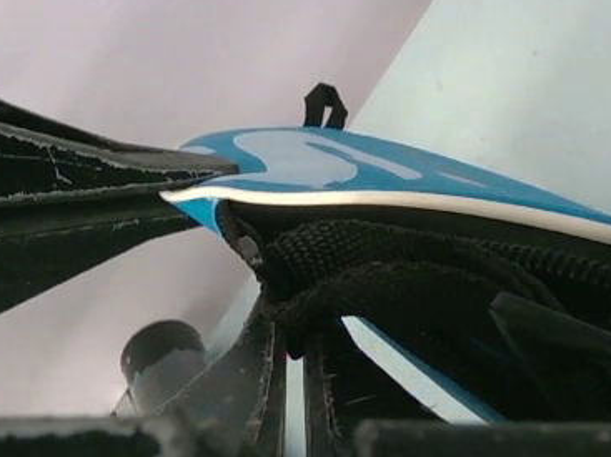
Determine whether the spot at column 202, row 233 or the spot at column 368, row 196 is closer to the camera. Should be the spot at column 368, row 196.
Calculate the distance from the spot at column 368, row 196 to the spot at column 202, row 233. It comes to 45.5 cm.
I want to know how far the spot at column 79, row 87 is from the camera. Approximately 50.3 cm.
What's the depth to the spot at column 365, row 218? I'd say 14.6 cm.
